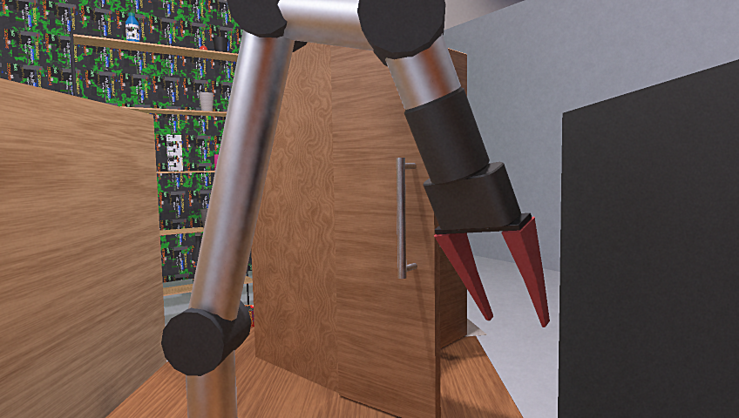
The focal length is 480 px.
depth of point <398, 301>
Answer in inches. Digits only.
25

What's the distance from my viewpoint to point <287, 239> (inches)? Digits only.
31

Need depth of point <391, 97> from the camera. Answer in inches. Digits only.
24

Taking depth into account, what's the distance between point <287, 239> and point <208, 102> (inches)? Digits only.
81

